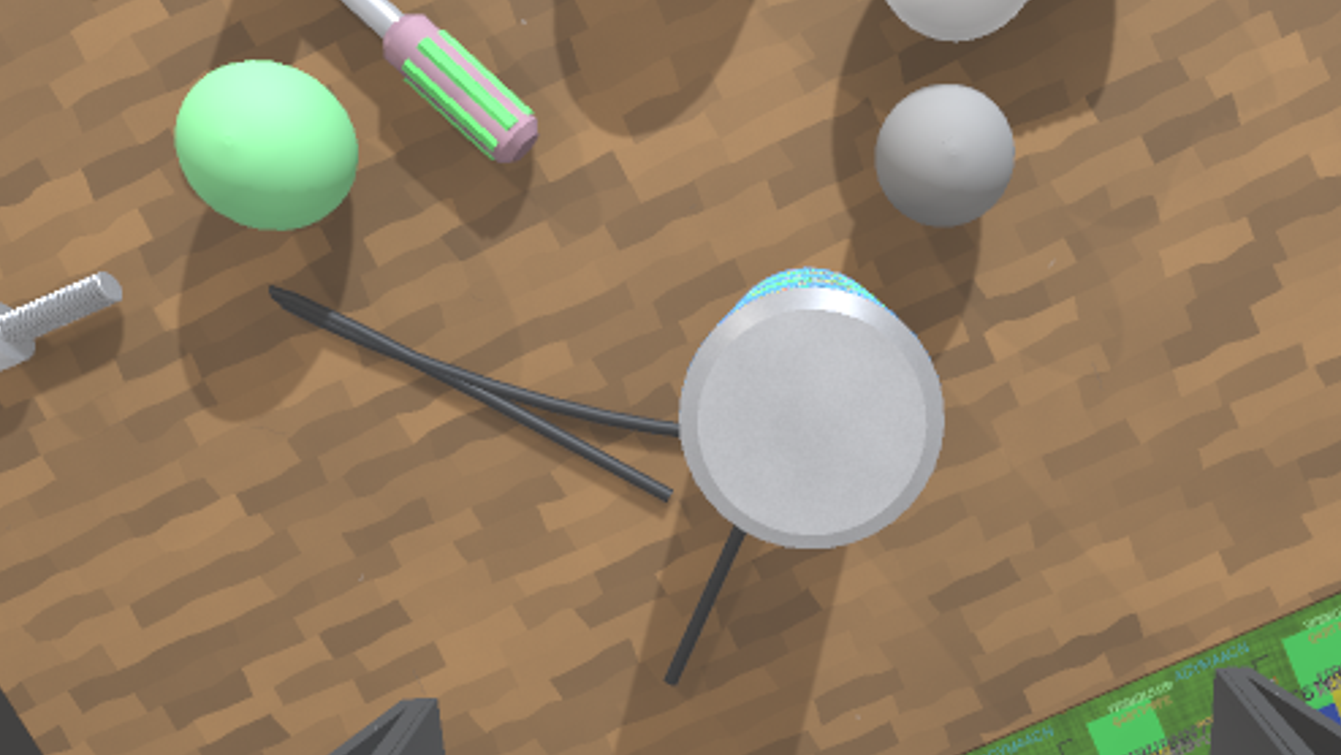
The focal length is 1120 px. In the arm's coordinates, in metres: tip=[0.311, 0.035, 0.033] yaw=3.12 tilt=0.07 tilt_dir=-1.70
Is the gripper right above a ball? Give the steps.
Ball: pixel (946, 156)
Going straight down, the gripper lands at: (817, 523)
Error right in the picture ≈ 0.038 m
Error up in the picture ≈ 0.076 m
Picture right, in the arm's axes = (cos(yaw), sin(yaw)) = (cos(3.12), sin(3.12)) = (-1.000, 0.022)
Picture up, in the arm's axes = (-sin(yaw), cos(yaw)) = (-0.022, -1.000)
Move = error right × picture right + error up × picture up = 0.038 × (-1.000, 0.022) + 0.076 × (-0.022, -1.000) = (-0.040, -0.075) m
Target = tip + move = (0.311, 0.035) + (-0.040, -0.075) = (0.271, -0.040) m
Length of the move = √((-0.040)² + (-0.075)²) = 0.085 m
Lined up (within 0.02 m)? 0.085 ≥ 0.02, so no
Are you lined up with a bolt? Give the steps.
Bolt: pixel (20, 327)
Going straight down, the gripper lands at: (817, 523)
Error right in the picture ≈ -0.233 m
Error up in the picture ≈ 0.038 m
Picture right, in the arm's axes = (cos(yaw), sin(yaw)) = (cos(3.12), sin(3.12)) = (-1.000, 0.022)
Picture up, in the arm's axes = (-sin(yaw), cos(yaw)) = (-0.022, -1.000)
Move = error right × picture right + error up × picture up = -0.233 × (-1.000, 0.022) + 0.038 × (-0.022, -1.000) = (0.232, -0.043) m
Target = tip + move = (0.311, 0.035) + (0.232, -0.043) = (0.543, -0.008) m
Length of the move = √(0.232² + (-0.043)²) = 0.236 m
Lined up (within 0.02 m)? 0.236 ≥ 0.02, so no
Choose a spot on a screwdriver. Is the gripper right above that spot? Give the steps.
Screwdriver: pixel (413, 47)
Going straight down, the gripper lands at: (817, 523)
Error right in the picture ≈ -0.108 m
Error up in the picture ≈ 0.113 m
Picture right, in the arm's axes = (cos(yaw), sin(yaw)) = (cos(3.12), sin(3.12)) = (-1.000, 0.022)
Picture up, in the arm's axes = (-sin(yaw), cos(yaw)) = (-0.022, -1.000)
Move = error right × picture right + error up × picture up = -0.108 × (-1.000, 0.022) + 0.113 × (-0.022, -1.000) = (0.106, -0.115) m
Target = tip + move = (0.311, 0.035) + (0.106, -0.115) = (0.417, -0.080) m
Length of the move = √(0.106² + (-0.115)²) = 0.156 m
Lined up (within 0.02 m)? 0.156 ≥ 0.02, so no
